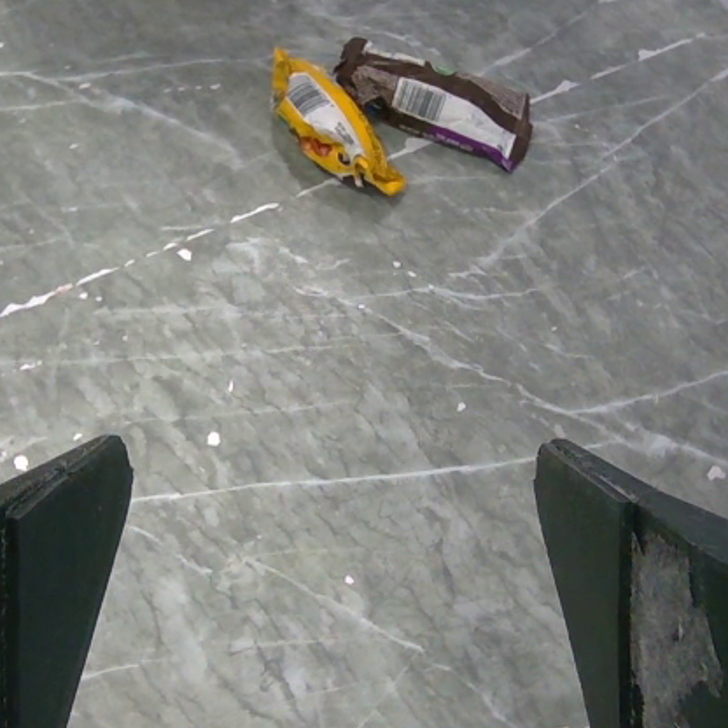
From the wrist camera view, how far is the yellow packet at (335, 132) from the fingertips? About 28 cm from the yellow packet at (335, 132).
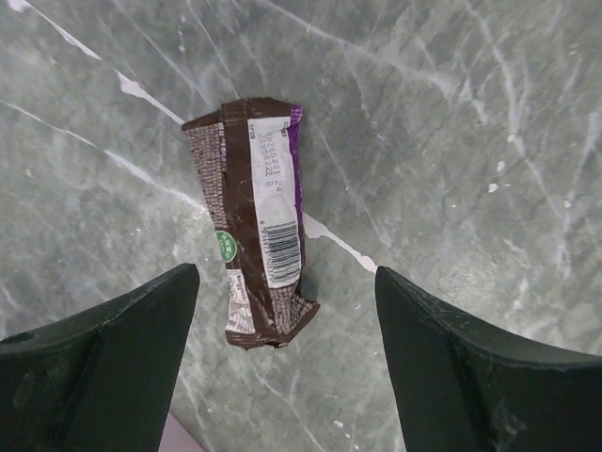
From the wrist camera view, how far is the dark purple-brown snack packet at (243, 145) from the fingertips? About 7 cm from the dark purple-brown snack packet at (243, 145).
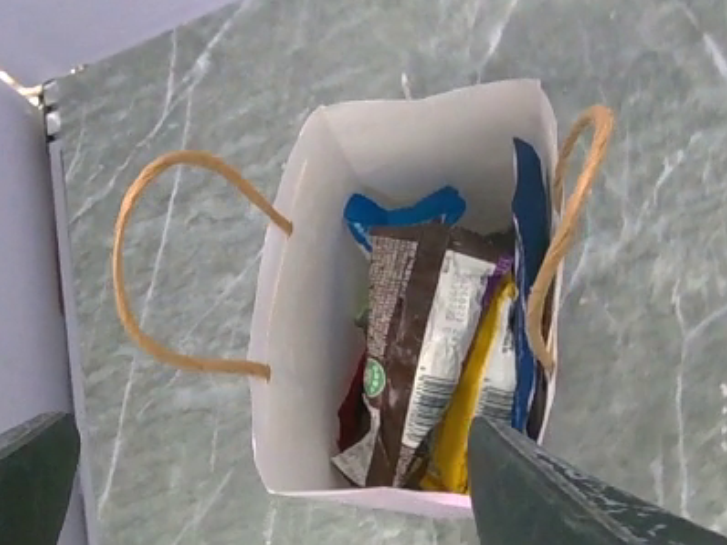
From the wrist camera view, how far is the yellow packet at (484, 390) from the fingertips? About 17 cm from the yellow packet at (484, 390).
